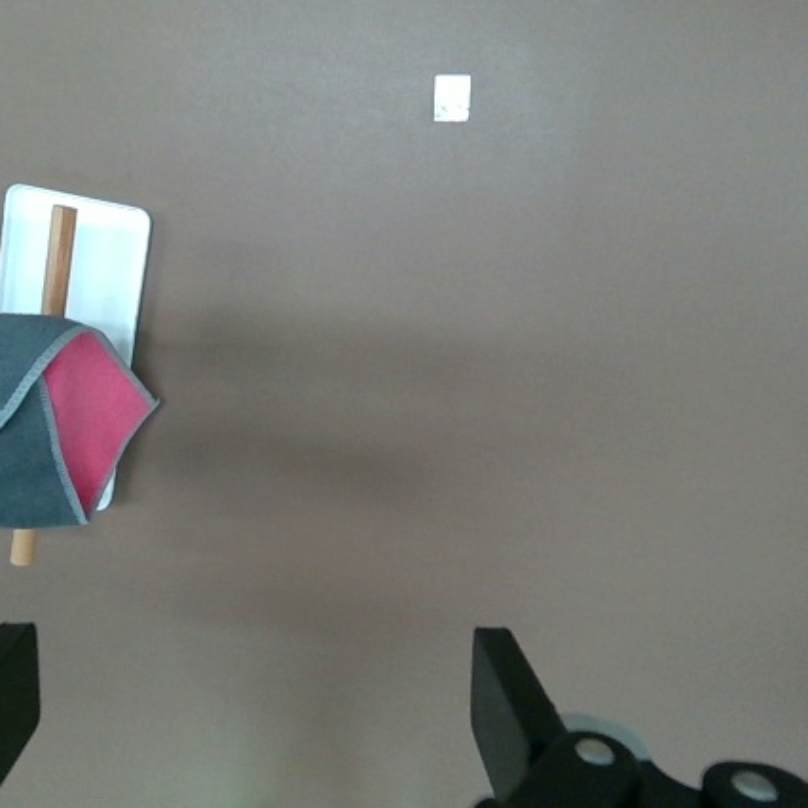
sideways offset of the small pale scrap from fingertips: right 11 cm
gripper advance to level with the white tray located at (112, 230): 38 cm
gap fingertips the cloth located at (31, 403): 32 cm
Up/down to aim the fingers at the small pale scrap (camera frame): up
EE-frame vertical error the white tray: up 13 cm
